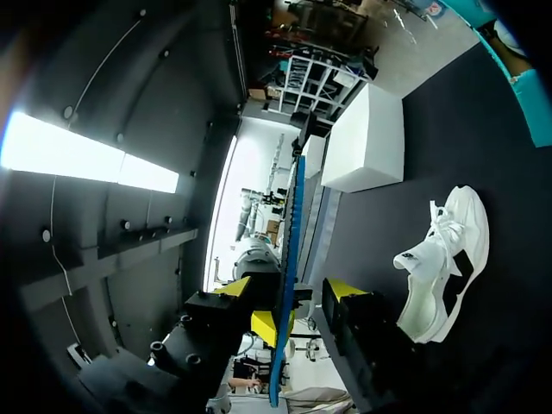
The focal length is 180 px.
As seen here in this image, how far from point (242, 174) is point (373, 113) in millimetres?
4464

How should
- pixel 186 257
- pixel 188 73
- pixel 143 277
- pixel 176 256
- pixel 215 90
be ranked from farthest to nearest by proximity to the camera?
pixel 186 257, pixel 176 256, pixel 215 90, pixel 143 277, pixel 188 73

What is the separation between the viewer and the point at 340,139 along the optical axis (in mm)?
632

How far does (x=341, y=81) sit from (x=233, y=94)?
9.350ft

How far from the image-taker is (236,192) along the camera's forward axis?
459.9 centimetres

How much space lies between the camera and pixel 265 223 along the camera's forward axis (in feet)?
14.620

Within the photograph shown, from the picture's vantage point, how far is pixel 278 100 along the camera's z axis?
429.8 centimetres

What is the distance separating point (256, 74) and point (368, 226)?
3.539 m

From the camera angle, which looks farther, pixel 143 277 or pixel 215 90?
pixel 215 90

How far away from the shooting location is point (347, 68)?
2.282 metres

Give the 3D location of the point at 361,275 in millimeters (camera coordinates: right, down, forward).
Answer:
(244, 212, 546)

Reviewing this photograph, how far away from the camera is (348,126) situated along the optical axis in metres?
0.555

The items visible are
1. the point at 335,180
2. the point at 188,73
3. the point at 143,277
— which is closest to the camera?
the point at 335,180

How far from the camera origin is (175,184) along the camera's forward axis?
2.159 meters

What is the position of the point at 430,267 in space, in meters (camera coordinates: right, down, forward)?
(0.188, 0.074, 0.177)

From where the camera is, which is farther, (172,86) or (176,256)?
(176,256)

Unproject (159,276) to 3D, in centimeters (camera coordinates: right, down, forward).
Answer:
(-297.9, 147.6, 318.9)

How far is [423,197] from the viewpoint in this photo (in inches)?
13.60

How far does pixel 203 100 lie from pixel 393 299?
15.411 ft

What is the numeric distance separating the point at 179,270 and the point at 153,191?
8.682ft

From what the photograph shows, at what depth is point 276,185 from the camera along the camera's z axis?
13.965 ft

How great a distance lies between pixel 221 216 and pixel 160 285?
2.441 metres

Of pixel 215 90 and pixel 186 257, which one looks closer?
pixel 215 90
